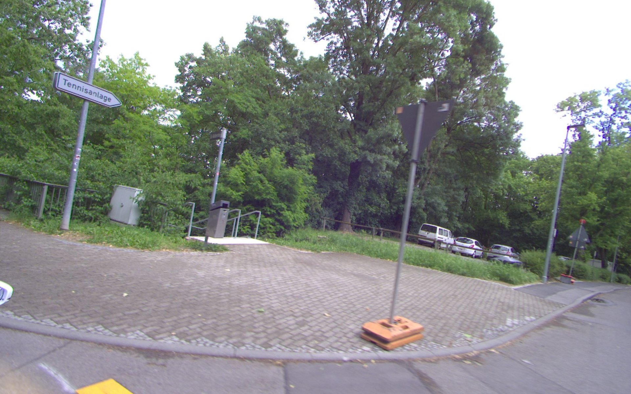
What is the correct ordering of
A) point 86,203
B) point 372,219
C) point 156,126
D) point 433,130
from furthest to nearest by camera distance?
1. point 372,219
2. point 156,126
3. point 86,203
4. point 433,130

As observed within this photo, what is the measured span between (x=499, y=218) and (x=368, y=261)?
170ft

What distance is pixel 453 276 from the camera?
32.7 feet

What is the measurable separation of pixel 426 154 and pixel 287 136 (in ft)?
50.1

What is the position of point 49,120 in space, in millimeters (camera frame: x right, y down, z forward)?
(-16225, -4994, 19648)

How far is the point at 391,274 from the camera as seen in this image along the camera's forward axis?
8.73 metres

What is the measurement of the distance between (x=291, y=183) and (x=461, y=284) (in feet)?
29.8

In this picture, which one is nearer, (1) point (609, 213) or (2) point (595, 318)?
(2) point (595, 318)

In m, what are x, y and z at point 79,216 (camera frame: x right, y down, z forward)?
(-6.64, 0.28, 9.07)

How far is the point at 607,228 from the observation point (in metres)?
27.5

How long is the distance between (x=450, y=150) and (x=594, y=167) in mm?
10899

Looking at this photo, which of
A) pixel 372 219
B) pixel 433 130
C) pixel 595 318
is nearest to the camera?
pixel 433 130

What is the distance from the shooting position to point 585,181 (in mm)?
26405

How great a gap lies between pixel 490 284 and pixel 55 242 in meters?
10.9

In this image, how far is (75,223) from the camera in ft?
28.1

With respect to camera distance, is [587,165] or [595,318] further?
[587,165]

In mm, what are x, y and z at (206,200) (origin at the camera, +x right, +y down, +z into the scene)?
(-6319, -291, 18642)

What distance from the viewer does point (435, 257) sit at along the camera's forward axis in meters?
12.4

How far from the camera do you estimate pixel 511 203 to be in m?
63.5

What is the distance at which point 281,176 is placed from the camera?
625 inches

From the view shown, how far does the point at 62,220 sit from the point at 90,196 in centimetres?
100

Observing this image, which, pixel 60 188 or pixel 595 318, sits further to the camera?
pixel 60 188

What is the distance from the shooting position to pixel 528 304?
785 centimetres
